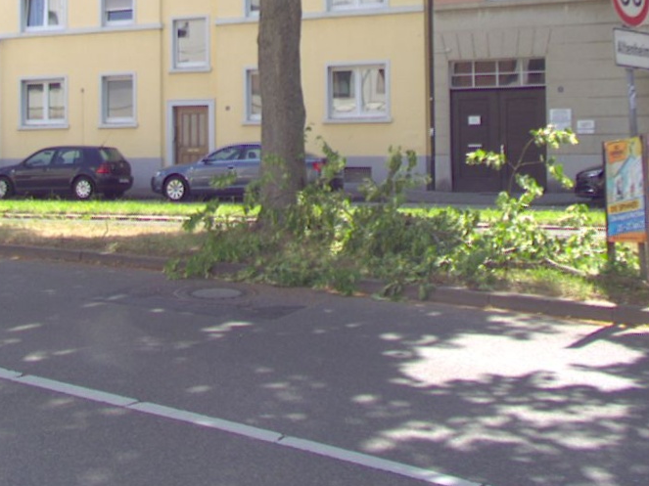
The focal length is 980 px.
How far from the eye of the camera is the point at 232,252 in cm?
981

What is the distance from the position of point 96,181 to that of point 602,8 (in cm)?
1332

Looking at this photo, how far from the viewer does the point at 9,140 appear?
30251mm

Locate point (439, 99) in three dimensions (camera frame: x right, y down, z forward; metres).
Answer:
(2.98, -3.72, 26.09)

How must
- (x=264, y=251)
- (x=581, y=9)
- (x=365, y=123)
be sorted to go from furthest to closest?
(x=365, y=123) > (x=581, y=9) > (x=264, y=251)

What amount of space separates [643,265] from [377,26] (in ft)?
62.2

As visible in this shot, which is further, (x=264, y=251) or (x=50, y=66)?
(x=50, y=66)

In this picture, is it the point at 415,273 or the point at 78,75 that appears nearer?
the point at 415,273

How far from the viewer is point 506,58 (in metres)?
28.5

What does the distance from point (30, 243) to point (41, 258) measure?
2.58ft

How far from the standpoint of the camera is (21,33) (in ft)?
97.6

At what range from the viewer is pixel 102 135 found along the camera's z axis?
29233mm

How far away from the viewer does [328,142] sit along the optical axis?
10029 mm

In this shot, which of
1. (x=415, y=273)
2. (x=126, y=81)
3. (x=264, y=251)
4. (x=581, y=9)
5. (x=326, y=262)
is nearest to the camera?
(x=415, y=273)

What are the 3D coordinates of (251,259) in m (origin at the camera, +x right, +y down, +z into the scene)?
(-0.75, 0.16, 9.85)

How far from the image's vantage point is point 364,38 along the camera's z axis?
26522 mm

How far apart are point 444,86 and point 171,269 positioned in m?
17.4

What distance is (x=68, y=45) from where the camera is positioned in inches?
1154

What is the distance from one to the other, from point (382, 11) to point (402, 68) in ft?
5.31

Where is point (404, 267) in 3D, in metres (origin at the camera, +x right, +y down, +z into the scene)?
(0.70, 0.20, 9.04)

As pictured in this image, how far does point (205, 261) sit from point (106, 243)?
1.91 m

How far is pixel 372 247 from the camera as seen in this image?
9.72m

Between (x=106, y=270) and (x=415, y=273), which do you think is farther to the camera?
(x=106, y=270)
